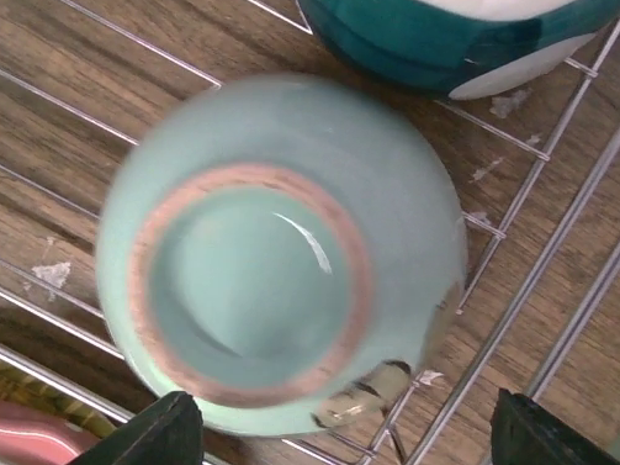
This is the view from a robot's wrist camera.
> Let me know the depth of the surface at <408, 297>. Answer in a sentence.
The camera sees the surface at <408, 297> at a depth of 4.3 inches.
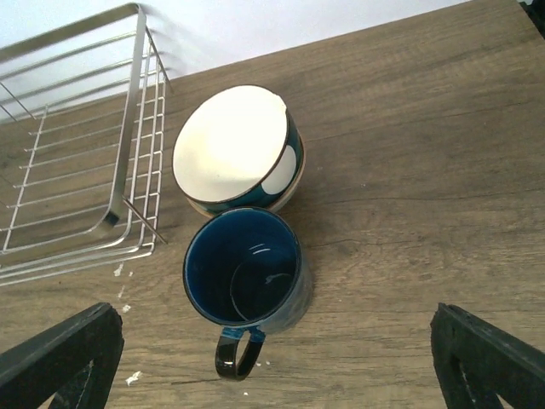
> Let me know the depth of the surface at <183, 212>. Answer in a sentence.
The camera sees the surface at <183, 212> at a depth of 14.8 inches.
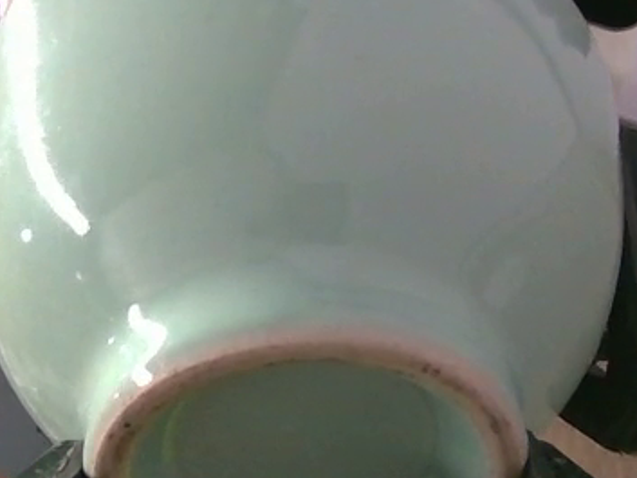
> Let me know the depth of the surface at <435, 98>. Answer in a sentence.
The camera sees the surface at <435, 98> at a depth of 3.4 inches.
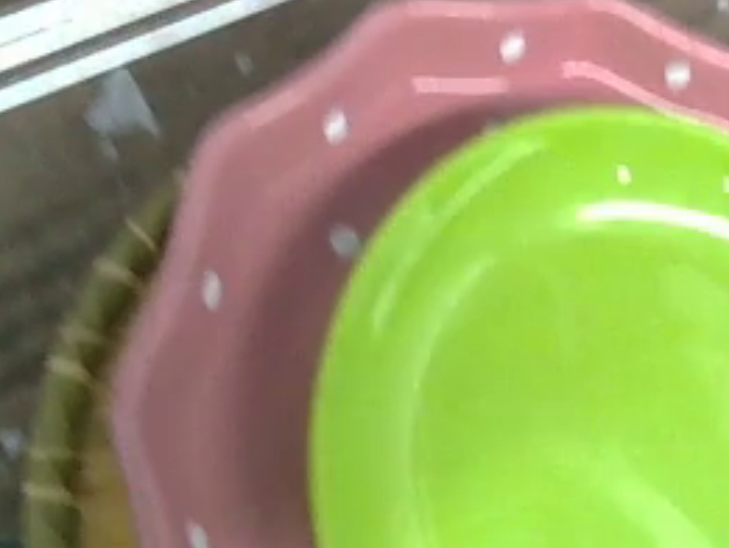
> Let me know the depth of the surface at <289, 132>. Answer in a sentence.
The camera sees the surface at <289, 132> at a depth of 8.6 inches.
